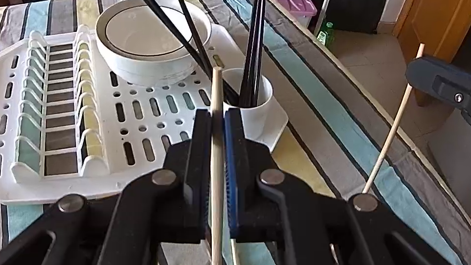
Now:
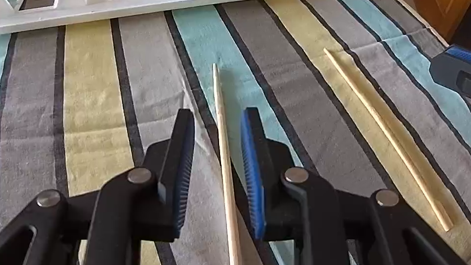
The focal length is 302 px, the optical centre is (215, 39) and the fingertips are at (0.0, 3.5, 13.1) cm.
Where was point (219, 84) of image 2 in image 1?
[237, 254]
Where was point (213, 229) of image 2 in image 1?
out of view
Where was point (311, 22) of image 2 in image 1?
[310, 172]
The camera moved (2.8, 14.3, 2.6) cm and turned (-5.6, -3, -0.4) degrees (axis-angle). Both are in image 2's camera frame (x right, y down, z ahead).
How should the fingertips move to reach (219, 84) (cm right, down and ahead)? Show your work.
Same point in image 1: (237, 254)
Lens distortion: too large to triangulate
Depth ~ 22.1 cm
Right of the camera = (x - centre x) * depth / focal length = (219 - 215) * 22.1 / 302 = 0.3 cm
Down from the camera = (y - centre y) * depth / focal length = (84 - 39) * 22.1 / 302 = 3.3 cm
Offset = (right, down, depth) - fingertips = (0.3, 3.3, 22.1) - (0.0, 3.5, 13.1) = (0.3, -0.2, 9.0) cm
Would closing now pinch that exact spot? no
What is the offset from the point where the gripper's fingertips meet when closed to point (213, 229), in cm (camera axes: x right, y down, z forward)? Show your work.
Same point in image 1: out of view, so can't triangulate
Depth ~ 14.2 cm
Right of the camera ~ -0.1 cm
Down from the camera ~ 10.4 cm
Offset = (right, down, depth) - fingertips = (-0.1, 10.4, 14.2) - (0.0, 3.5, 13.1) = (-0.1, 6.9, 1.1) cm
Would closing now pinch that exact spot? no
